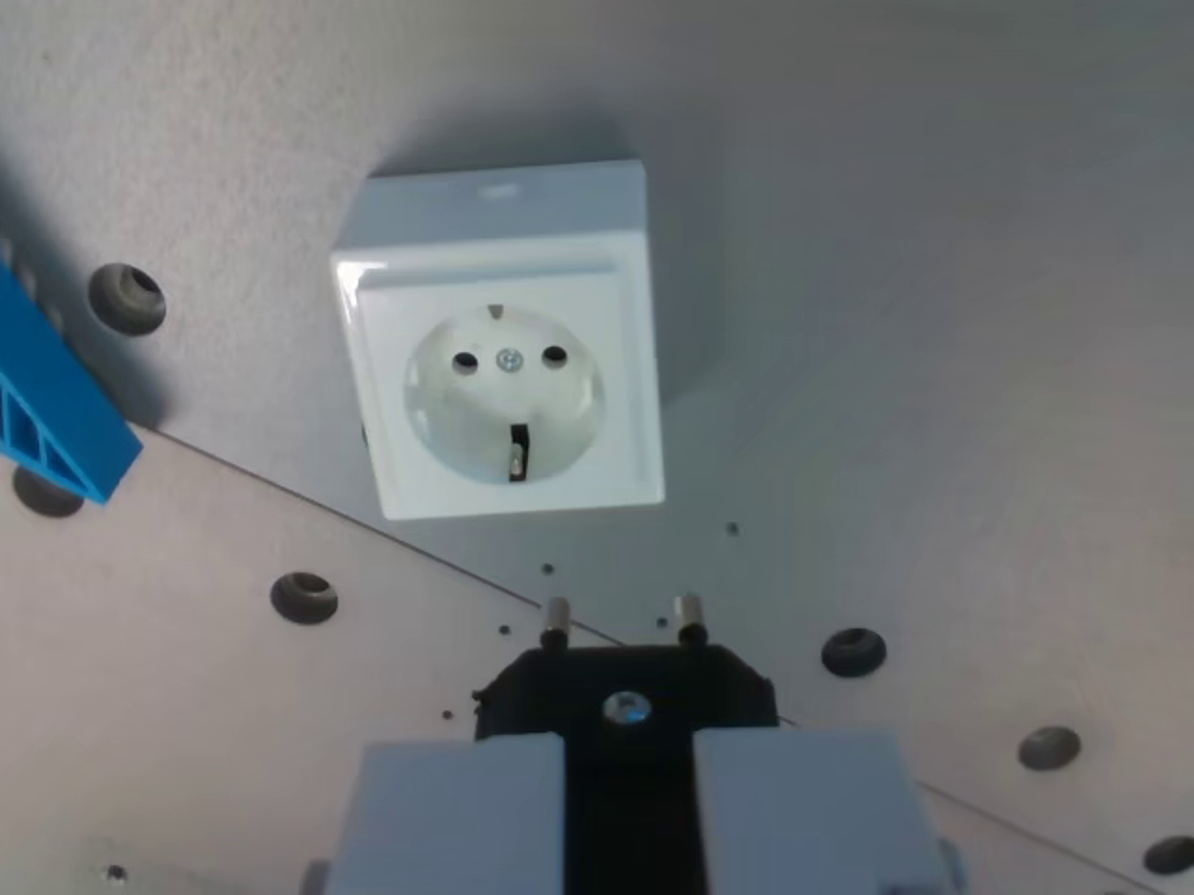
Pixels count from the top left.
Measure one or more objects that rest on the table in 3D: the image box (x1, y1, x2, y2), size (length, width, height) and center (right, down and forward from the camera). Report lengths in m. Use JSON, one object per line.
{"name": "white power socket", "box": [332, 162, 664, 520], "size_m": [0.060, 0.060, 0.051], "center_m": [-0.018, -0.025, 0.246]}

